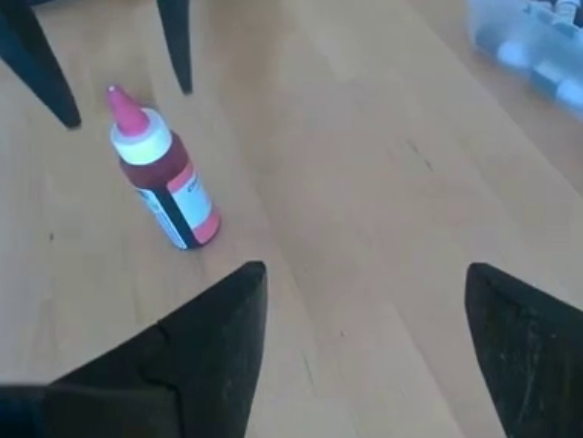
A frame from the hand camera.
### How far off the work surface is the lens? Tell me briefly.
It's 26.5 cm up.

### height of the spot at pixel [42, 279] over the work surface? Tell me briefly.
Its height is 0.0 cm.

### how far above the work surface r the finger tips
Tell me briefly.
The tips are 16.4 cm up.

